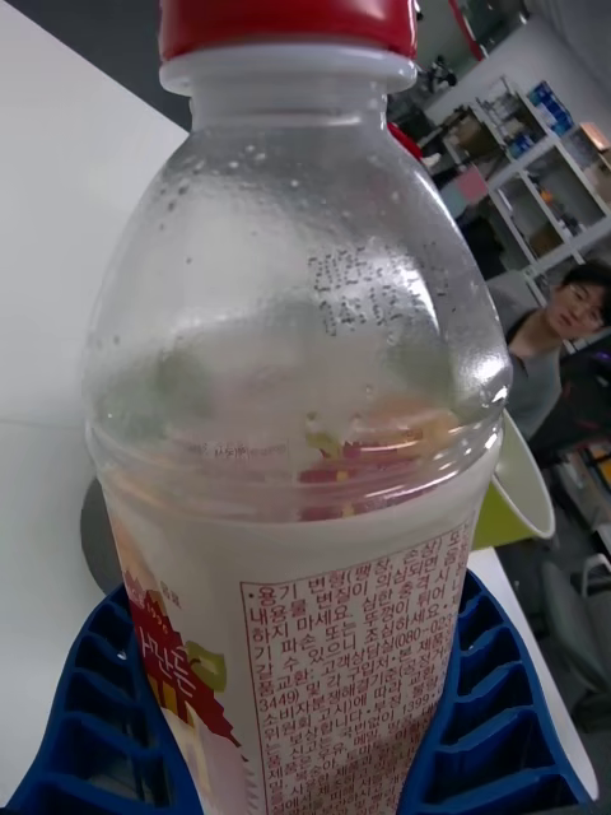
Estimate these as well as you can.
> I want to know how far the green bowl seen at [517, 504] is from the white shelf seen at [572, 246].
about 455.1 cm
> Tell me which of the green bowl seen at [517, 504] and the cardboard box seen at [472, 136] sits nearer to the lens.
the green bowl
